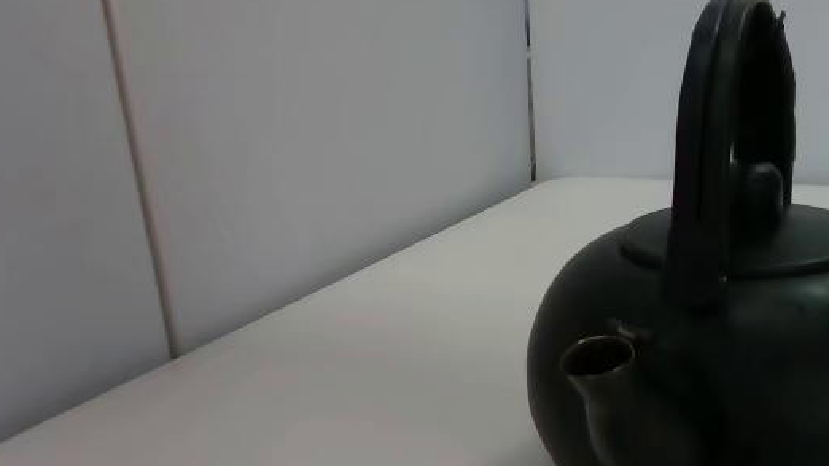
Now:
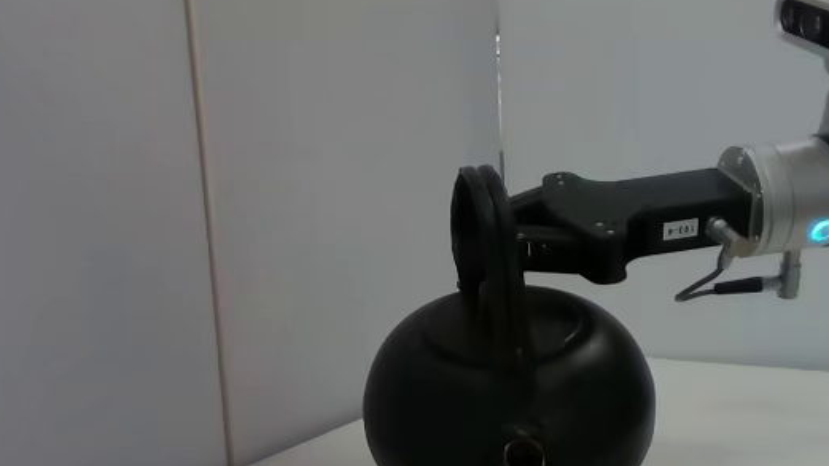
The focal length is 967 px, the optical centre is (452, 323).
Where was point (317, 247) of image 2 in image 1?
[277, 44]
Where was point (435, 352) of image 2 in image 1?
moved
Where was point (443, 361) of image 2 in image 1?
moved
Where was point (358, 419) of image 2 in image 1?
[348, 275]
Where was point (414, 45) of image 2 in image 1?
out of view
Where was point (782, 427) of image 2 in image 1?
out of view
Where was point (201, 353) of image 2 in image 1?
[116, 199]
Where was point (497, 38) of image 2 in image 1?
out of view
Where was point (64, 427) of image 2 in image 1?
out of view
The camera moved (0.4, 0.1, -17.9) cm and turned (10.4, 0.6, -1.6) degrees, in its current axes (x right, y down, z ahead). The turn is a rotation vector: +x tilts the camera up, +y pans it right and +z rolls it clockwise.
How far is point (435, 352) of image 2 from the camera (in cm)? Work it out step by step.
Match in image 1: it moved, so can't triangulate
Estimated depth ≈ 38.4 cm
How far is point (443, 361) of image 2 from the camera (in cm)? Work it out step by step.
Match in image 1: it moved, so can't triangulate
Estimated depth ≈ 38.0 cm
